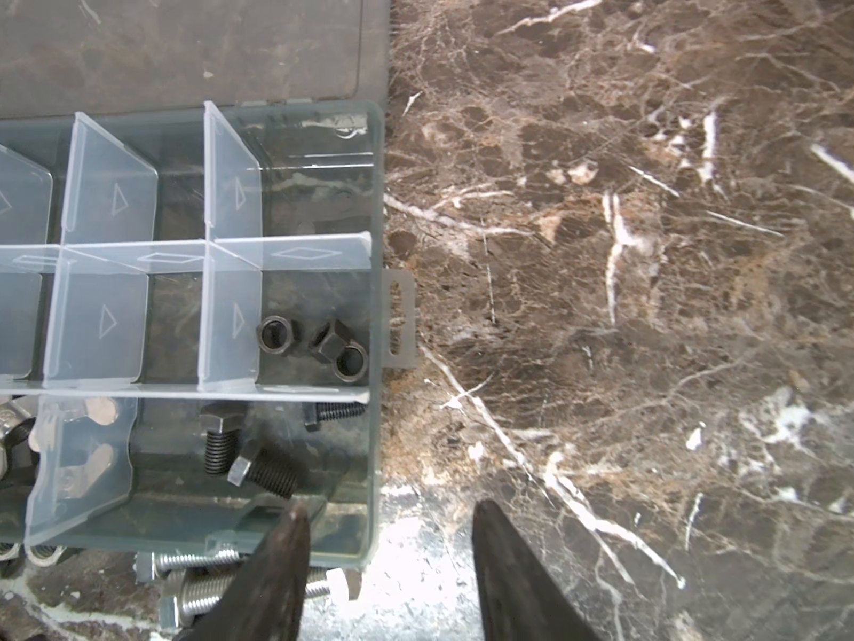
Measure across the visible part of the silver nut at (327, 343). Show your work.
Actual size ≈ 2.3 cm
Opposite edges: (316, 358), (344, 324)
Size in the image = √((344 - 316)² + (358 - 324)²) = 44 px
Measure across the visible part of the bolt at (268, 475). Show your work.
Actual size ≈ 3.3 cm
Opposite edges: (237, 457), (294, 491)
Size in the image = √((294 - 237)² + (491 - 457)²) = 66 px
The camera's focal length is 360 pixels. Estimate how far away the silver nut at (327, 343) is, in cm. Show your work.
Depth = focal length · actual size / size in the image = 360 · 2.3 / 44 = 18.8 cm
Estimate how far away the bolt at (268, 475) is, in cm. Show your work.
Depth = focal length · actual size / size in the image = 360 · 3.3 / 66 = 18.0 cm
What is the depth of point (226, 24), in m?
0.241
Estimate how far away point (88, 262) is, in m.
0.179
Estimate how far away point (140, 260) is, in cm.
19.1
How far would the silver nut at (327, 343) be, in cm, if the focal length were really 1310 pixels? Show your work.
Depth = focal length · actual size / size in the image = 1310 · 2.3 / 44 = 68.5 cm
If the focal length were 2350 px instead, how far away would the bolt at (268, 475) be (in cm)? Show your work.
Depth = focal length · actual size / size in the image = 2350 · 3.3 / 66 = 117.5 cm
